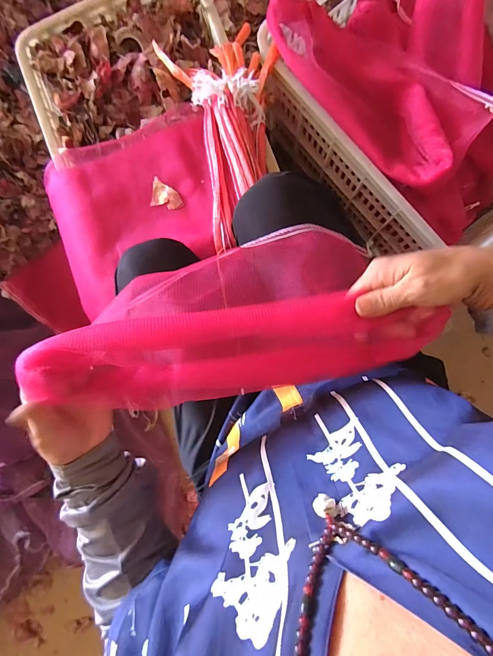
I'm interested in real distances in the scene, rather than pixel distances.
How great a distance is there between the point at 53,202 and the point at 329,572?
2.292 ft

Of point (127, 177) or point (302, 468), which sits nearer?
point (302, 468)

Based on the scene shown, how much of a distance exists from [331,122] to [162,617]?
0.659 meters

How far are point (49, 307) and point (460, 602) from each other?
85.5 cm

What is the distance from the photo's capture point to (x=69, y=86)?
60.2 centimetres

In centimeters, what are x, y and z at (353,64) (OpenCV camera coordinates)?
(17.7, -43.8, 54.2)

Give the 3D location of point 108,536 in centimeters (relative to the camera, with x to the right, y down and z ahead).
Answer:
(-14.5, 22.0, 34.5)

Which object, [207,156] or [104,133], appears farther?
[104,133]

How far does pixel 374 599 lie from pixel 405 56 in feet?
2.390

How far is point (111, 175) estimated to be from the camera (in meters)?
0.560

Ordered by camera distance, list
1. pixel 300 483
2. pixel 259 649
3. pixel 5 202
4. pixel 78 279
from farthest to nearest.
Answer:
pixel 5 202 > pixel 78 279 > pixel 300 483 > pixel 259 649

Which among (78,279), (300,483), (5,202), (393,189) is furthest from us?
(5,202)

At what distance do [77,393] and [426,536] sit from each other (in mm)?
295

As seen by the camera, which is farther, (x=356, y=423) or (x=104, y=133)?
(x=104, y=133)

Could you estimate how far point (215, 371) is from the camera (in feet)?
1.066

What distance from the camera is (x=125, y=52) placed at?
61.1 centimetres

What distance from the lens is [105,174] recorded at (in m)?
0.560

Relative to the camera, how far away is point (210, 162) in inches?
21.18

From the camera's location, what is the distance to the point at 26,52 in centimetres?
60.5

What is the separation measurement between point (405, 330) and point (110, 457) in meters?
0.331

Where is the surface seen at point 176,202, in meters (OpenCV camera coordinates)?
(-0.117, -0.212, 0.551)

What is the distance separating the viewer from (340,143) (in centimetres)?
55.0

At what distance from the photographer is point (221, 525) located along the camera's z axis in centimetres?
26.9
